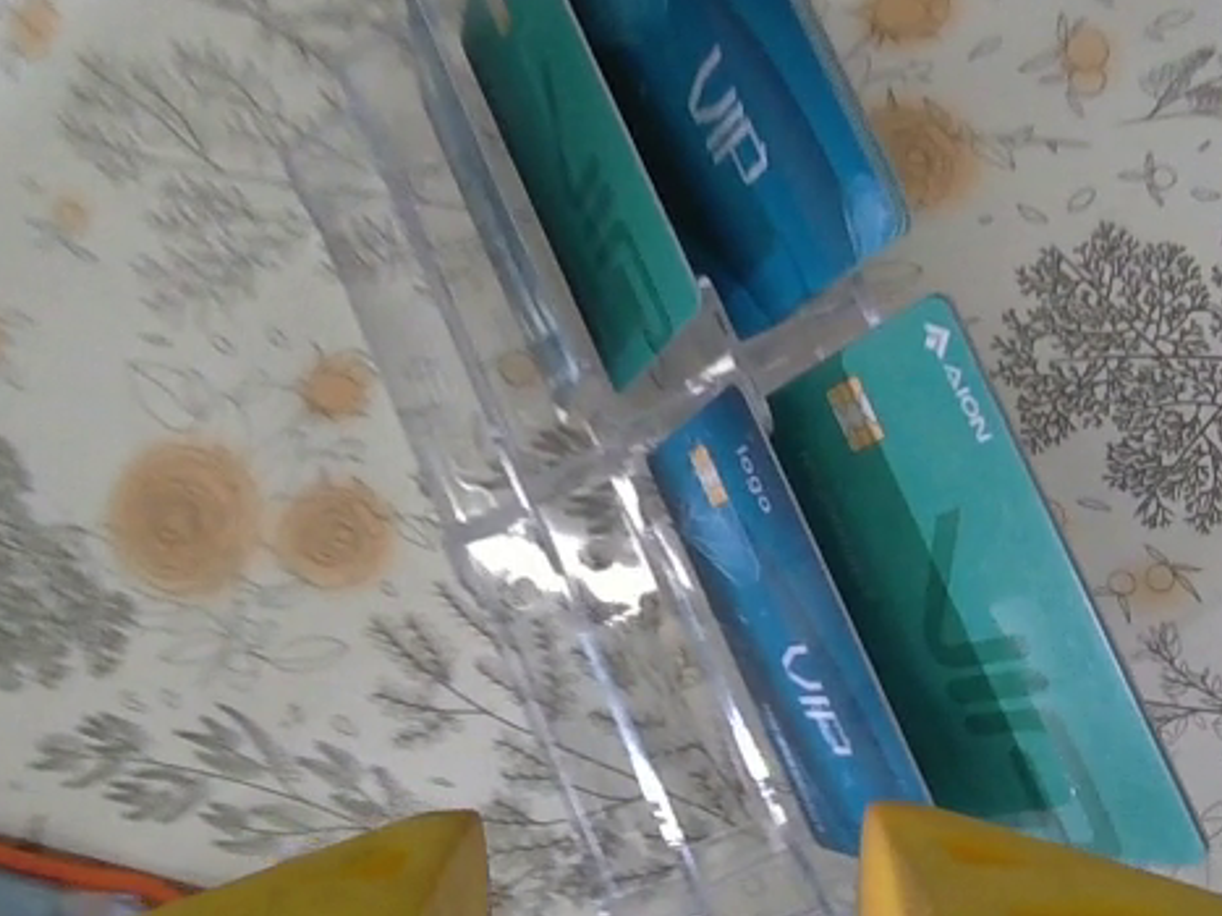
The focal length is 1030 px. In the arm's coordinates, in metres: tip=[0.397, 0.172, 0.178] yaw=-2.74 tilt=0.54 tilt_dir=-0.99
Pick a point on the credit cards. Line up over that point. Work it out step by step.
Credit cards: at (720, 100)
Going straight down, the gripper lands at: (728, 696)
Error right in the picture ~ 0.003 m
Error up in the picture ~ 0.101 m
Picture right, in the arm's axes = (cos(yaw), sin(yaw)) = (cos(-2.74), sin(-2.74)) = (-0.920, -0.391)
Picture up, in the arm's axes = (-sin(yaw), cos(yaw)) = (0.391, -0.920)
Move = error right * picture right + error up * picture up = 0.003 * (-0.920, -0.391) + 0.101 * (0.391, -0.920) = (0.037, -0.094) m
New position = tip + move = (0.397, 0.172) + (0.037, -0.094) = (0.434, 0.078) m
Length of the move = sqrt(0.037**2 + (-0.094)**2) = 0.101 m
Lined up to begin with (within 0.02 m)? 0.101 >= 0.02, so no
